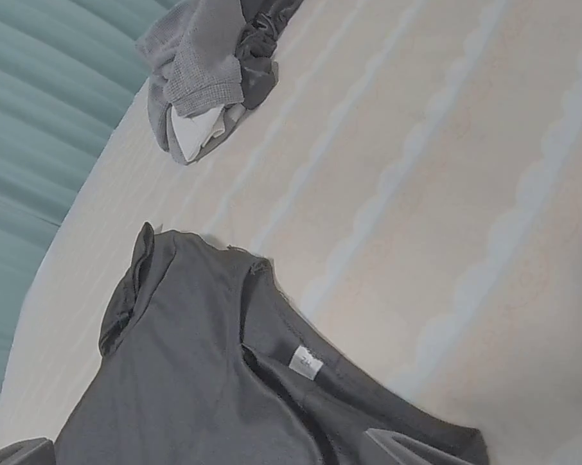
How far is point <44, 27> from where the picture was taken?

About 106.0 cm.

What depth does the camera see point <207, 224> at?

I'd estimate 32.7 cm.

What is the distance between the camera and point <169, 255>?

I'd say 33.2 cm.

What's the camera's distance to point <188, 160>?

Roughly 41.5 cm.

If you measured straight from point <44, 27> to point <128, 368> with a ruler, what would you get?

I'd say 154.8 cm.

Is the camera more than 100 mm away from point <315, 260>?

yes

